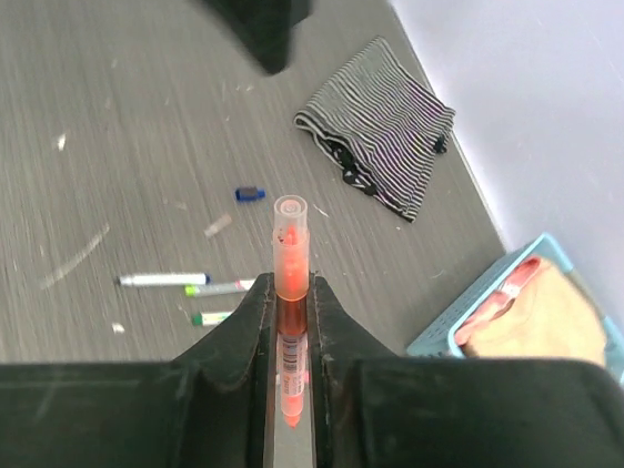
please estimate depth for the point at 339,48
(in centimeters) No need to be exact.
About 69 cm.
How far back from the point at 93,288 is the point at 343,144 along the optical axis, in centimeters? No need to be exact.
About 20 cm.
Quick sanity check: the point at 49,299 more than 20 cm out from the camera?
Yes.
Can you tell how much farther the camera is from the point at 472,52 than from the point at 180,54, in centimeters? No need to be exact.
About 22 cm.
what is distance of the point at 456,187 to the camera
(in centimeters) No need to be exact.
About 71 cm.
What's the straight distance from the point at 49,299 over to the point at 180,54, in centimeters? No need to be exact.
About 33 cm.
